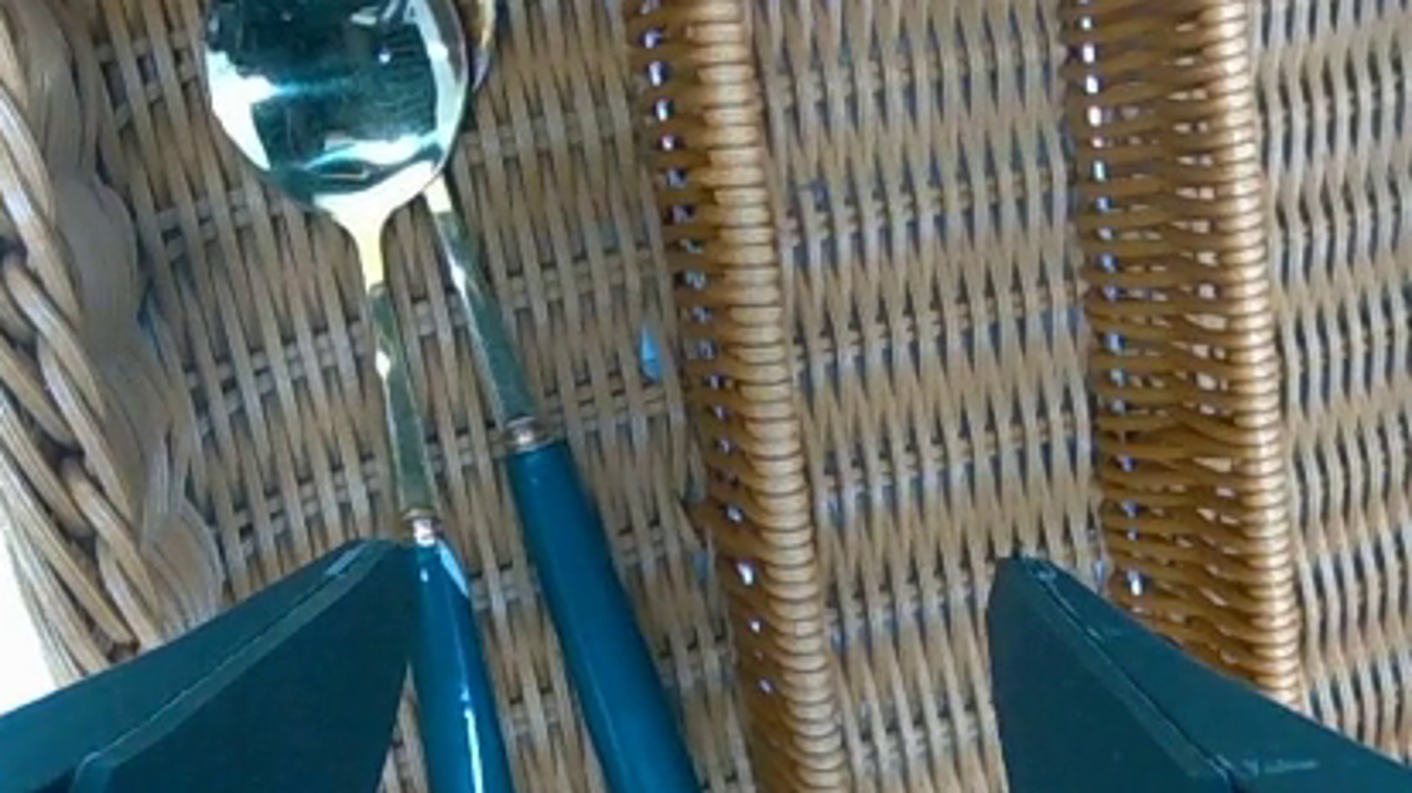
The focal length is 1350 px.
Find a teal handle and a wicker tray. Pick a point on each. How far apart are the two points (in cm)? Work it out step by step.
Teal handle: at (630, 722), depth ≈ 23.9 cm
Wicker tray: at (1102, 111), depth ≈ 25.2 cm
Difference across the image ≈ 14.2 cm
Depth difference = 25.2 − 23.9 = 1.3 cm
Total distance = √(difference across the image² + depth difference²) = √(14.2² + 1.3²) = 14.3 cm
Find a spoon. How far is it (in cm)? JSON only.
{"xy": [336, 56], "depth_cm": 19.4}
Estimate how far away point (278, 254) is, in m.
0.222
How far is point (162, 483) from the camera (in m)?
0.198
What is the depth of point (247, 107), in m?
0.191
